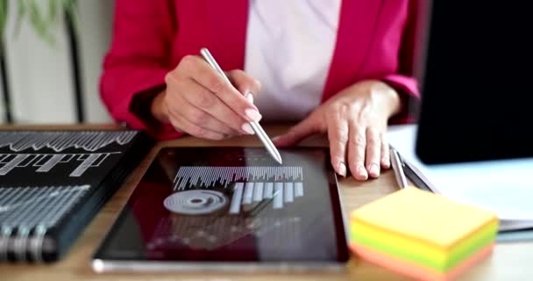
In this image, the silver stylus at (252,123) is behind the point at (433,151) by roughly 15 cm.
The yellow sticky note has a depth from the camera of 59 cm.
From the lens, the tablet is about 64 cm away.
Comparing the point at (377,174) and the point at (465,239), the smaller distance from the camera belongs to the point at (465,239).
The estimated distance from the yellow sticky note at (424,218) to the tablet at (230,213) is 15 cm.
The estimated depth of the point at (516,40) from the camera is 60 cm.
